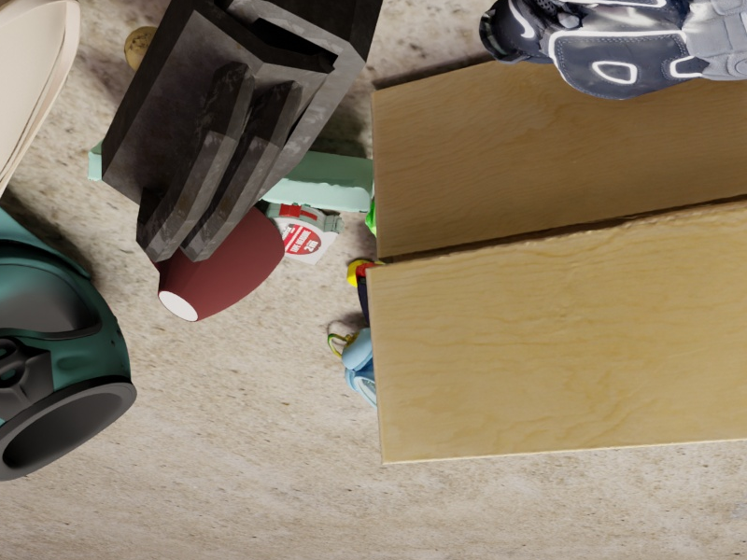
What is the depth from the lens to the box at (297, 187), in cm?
62.1
